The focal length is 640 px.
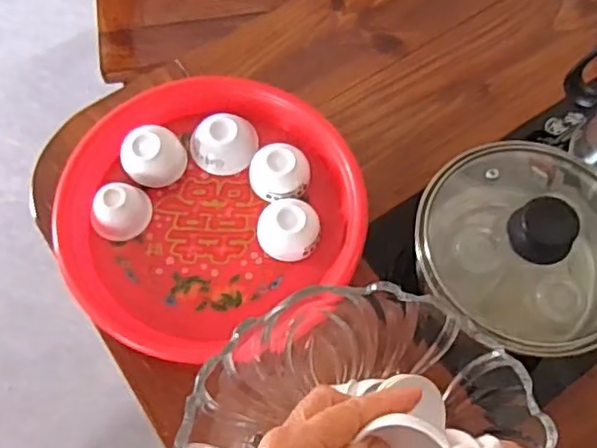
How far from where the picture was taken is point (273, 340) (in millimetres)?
449

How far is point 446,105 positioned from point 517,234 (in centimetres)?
20.7

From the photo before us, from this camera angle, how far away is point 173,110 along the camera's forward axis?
0.583 m

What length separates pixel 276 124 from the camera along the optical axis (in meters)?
0.591

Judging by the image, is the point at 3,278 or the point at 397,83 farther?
the point at 3,278

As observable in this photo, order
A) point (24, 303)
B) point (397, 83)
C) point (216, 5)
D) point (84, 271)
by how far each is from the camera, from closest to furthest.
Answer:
point (84, 271)
point (397, 83)
point (216, 5)
point (24, 303)

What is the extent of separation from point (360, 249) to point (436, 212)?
0.073 m

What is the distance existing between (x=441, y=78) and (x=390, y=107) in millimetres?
61

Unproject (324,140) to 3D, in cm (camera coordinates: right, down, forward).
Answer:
(2.3, -7.4, 56.7)

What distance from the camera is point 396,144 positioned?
0.591 meters

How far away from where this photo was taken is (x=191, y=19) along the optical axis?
106.6 centimetres

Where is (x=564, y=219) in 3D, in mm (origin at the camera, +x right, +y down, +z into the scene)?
(179, -3, 431)

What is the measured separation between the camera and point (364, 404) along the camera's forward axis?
312mm

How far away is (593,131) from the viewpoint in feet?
1.804

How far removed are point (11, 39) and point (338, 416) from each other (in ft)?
5.003

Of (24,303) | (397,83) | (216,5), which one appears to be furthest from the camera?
(24,303)

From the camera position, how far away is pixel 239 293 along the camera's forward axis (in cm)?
52.6

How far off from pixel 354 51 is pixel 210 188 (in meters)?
0.203

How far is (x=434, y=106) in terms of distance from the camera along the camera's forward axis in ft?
1.995

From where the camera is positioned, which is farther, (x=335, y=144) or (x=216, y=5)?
(x=216, y=5)

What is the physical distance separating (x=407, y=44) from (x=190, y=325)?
1.148 feet

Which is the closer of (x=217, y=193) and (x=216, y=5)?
(x=217, y=193)

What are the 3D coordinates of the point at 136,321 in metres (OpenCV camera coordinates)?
(-0.131, 0.079, 0.509)
